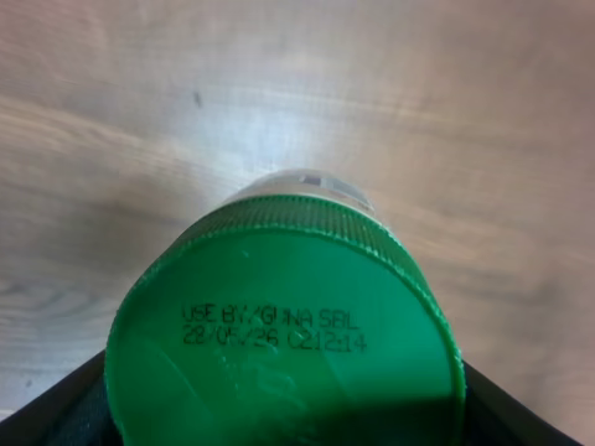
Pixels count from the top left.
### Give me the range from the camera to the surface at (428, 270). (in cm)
Maybe 48.8 centimeters.

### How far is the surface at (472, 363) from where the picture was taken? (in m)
Close to 0.526 meters.

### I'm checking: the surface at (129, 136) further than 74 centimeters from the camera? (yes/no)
no

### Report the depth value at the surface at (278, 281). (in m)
Around 0.068 meters.

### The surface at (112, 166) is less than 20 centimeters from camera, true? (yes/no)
no

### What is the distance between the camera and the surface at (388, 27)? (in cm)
That's 43.9 centimeters.

